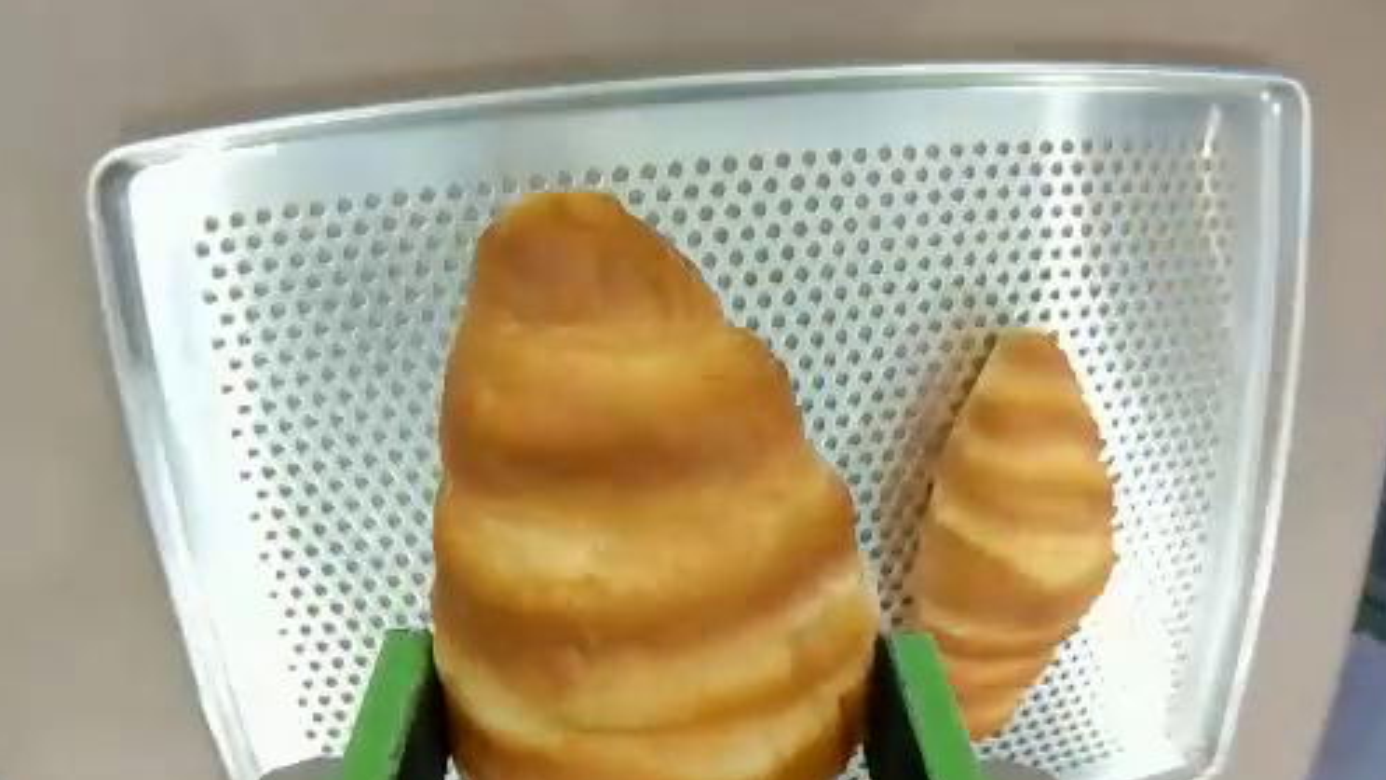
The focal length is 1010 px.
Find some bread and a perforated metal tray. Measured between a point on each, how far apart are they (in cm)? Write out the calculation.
Bread: pixel (652, 596), depth ≈ 11.2 cm
Perforated metal tray: pixel (876, 216), depth ≈ 30.4 cm
Gap across the image ≈ 10.3 cm
Depth gap = 30.4 − 11.2 = 19.2 cm
Total distance = √(gap across the image² + depth gap²) = √(10.3² + 19.2²) = 21.8 cm
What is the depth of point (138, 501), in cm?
29.7
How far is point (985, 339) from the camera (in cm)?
32.2
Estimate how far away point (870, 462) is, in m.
0.33
